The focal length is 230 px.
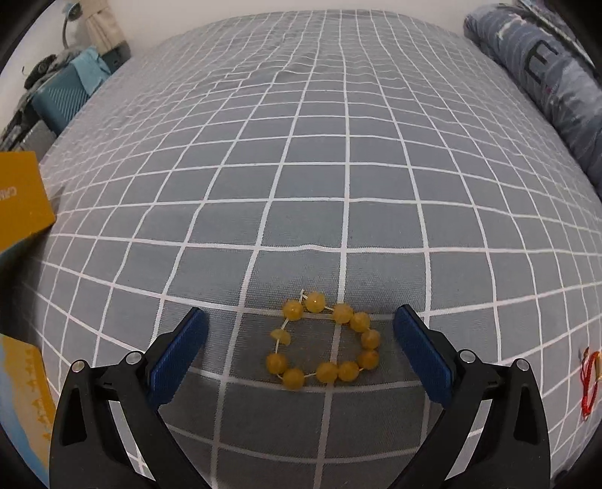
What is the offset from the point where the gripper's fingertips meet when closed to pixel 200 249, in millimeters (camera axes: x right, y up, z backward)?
(-60, 33, -2)

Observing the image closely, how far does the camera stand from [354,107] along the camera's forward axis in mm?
211

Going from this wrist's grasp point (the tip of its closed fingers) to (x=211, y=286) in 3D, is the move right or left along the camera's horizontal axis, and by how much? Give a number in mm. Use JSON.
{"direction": "left", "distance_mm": 48}

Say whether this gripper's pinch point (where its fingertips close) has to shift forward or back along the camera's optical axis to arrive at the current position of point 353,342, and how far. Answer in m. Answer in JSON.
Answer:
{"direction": "back", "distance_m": 0.030}

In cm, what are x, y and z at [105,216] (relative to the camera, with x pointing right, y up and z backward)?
(-17.9, 2.9, -15.7)

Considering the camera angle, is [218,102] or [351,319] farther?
[218,102]

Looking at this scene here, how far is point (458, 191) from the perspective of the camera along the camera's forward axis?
0.144m

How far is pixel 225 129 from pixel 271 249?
0.152 metres

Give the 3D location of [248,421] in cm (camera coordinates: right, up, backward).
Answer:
(-2.4, -8.0, -8.2)

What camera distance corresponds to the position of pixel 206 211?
147 mm

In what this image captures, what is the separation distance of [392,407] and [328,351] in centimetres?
4.3

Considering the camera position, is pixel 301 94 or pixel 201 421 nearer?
pixel 201 421

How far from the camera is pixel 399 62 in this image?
30.6cm

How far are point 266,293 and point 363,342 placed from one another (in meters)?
0.053

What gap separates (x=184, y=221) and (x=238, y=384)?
0.359 feet

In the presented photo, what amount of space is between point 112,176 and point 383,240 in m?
0.277

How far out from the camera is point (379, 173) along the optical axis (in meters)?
0.155

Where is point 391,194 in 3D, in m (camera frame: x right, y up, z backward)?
(0.062, 0.035, -0.144)

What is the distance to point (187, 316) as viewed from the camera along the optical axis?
0.317 ft

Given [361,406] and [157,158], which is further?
[157,158]

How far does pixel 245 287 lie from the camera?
118 millimetres

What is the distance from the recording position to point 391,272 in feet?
0.383

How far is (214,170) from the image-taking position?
170 mm

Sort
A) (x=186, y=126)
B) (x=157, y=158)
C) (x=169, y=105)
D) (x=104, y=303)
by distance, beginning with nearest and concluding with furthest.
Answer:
(x=104, y=303) → (x=157, y=158) → (x=186, y=126) → (x=169, y=105)

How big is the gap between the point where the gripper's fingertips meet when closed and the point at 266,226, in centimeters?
5.1

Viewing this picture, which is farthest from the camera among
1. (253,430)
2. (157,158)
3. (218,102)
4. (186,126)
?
(218,102)

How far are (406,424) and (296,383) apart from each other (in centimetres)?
5.8
